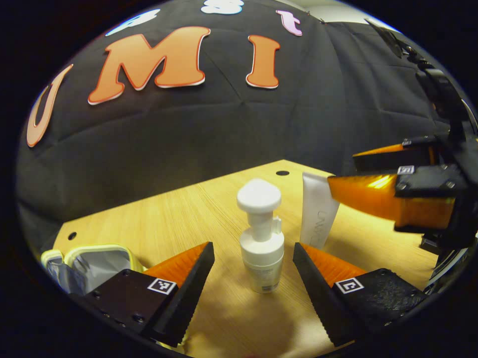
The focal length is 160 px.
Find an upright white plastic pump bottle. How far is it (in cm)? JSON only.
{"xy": [261, 233], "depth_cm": 12.9}
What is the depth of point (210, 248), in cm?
14.2
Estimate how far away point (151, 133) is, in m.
0.419
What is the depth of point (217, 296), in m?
0.180
